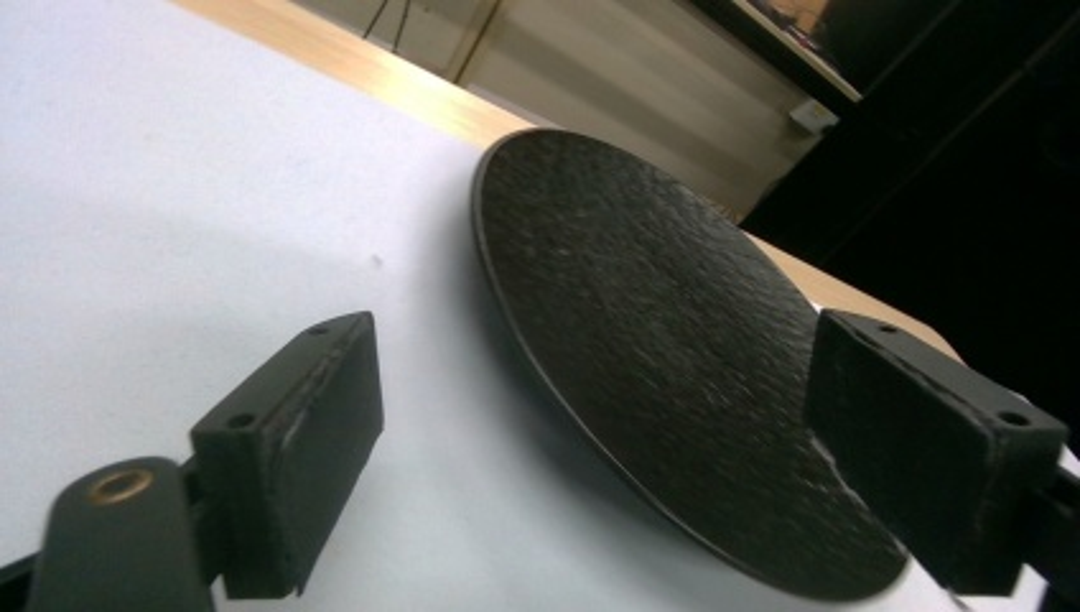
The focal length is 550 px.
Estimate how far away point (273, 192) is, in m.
0.161
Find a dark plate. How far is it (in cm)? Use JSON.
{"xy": [660, 320], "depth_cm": 22.5}
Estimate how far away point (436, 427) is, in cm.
14.2
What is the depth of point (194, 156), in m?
0.153
